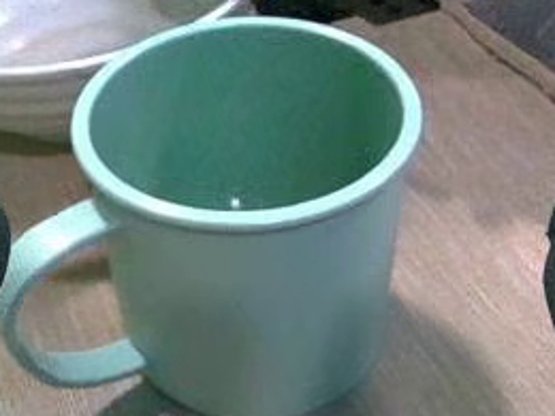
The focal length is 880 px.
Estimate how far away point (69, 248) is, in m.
0.20
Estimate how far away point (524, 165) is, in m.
0.31
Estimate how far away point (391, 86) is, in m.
0.21
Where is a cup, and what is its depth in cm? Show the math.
Position in the image: (244, 146)
Endpoints: (175, 397), (248, 18)
Span in pixels = √((248 − 175)² + (397 − 18)²) = 386 px
True span ≈ 10.5 cm
Distance from the camera = focal length × true span ÷ span in pixels = 880 × 10.5 ÷ 386 = 23.9 cm
